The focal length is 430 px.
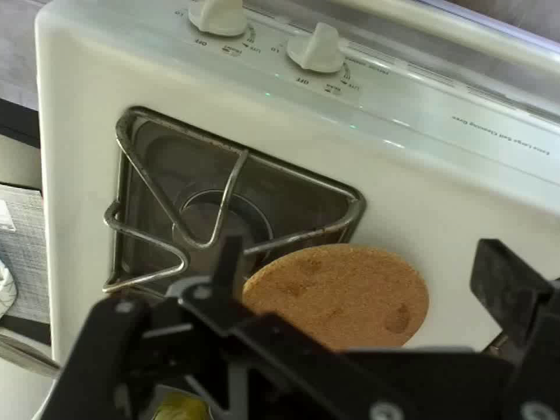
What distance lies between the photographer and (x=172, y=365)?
11.5 centimetres

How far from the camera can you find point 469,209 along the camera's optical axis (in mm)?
350

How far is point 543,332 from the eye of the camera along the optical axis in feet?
0.308

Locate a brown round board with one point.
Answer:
(345, 294)

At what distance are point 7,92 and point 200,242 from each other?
138.7 centimetres

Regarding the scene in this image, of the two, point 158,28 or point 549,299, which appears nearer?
point 549,299

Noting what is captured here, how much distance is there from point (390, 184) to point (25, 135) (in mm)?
578

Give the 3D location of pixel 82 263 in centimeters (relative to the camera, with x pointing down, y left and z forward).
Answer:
(6.1, 22.2, 48.0)

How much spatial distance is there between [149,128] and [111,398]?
0.314 metres

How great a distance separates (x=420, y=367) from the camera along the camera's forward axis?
0.091 meters

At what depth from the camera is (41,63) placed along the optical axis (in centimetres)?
35.0

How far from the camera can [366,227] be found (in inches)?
14.93

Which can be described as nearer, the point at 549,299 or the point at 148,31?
the point at 549,299

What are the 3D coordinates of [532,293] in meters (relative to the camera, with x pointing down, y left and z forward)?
(0.024, -0.074, 0.126)

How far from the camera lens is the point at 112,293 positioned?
489mm

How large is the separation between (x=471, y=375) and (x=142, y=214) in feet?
1.241

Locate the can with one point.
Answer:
[181, 406]

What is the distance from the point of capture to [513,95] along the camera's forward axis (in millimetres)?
425

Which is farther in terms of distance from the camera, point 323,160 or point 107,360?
point 323,160
